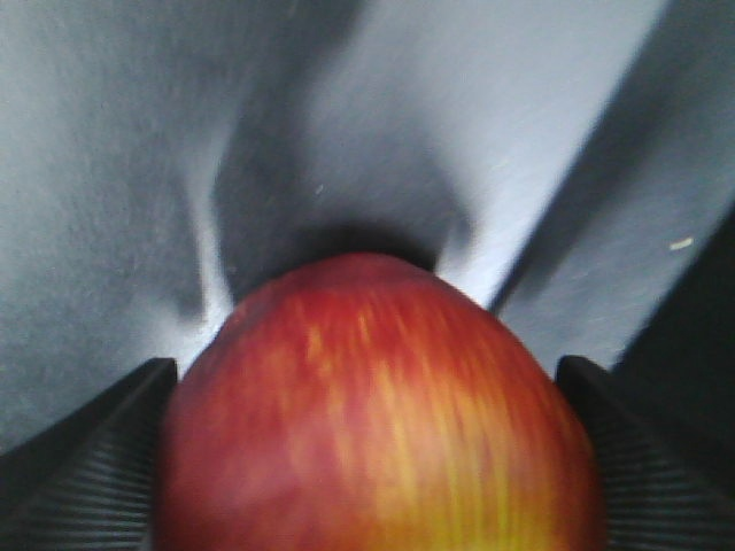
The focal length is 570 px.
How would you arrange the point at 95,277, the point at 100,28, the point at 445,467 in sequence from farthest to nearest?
the point at 95,277 > the point at 100,28 > the point at 445,467

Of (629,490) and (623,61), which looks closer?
(629,490)

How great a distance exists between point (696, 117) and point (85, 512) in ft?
0.47

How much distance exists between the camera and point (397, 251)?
14.1cm

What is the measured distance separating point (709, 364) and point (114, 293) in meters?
0.15

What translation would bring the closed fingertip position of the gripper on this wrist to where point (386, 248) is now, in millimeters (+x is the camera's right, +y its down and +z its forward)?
(5, -32, 20)

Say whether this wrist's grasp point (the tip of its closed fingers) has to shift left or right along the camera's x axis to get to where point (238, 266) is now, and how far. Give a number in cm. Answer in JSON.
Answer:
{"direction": "left", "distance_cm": 3.1}

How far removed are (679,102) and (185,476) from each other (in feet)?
0.42

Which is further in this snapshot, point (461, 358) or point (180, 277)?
point (180, 277)

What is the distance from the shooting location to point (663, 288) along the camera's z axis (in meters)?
0.16

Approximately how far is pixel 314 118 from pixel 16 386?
103 millimetres

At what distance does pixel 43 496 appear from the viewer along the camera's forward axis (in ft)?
0.23

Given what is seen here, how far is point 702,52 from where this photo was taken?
0.414 feet

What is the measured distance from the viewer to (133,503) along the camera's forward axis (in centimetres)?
9.6

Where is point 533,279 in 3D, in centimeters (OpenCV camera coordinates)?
(4.4, 0.6, 15.0)

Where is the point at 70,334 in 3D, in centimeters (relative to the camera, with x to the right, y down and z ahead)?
(-7.3, 1.9, 14.2)

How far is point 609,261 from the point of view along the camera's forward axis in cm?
15.0

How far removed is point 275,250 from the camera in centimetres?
13.7

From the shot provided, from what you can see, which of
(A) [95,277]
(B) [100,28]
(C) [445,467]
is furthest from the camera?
(A) [95,277]

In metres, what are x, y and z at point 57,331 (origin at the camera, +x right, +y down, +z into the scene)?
(-0.076, 0.018, 0.141)

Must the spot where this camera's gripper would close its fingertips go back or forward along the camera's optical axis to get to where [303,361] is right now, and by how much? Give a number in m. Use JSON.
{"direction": "back", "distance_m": 0.036}

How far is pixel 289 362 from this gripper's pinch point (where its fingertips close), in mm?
40

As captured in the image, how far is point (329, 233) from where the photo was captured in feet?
0.45

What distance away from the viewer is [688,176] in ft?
0.46

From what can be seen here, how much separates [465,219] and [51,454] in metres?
0.10

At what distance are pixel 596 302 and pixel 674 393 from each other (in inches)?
1.34

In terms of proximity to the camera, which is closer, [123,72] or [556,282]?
[123,72]
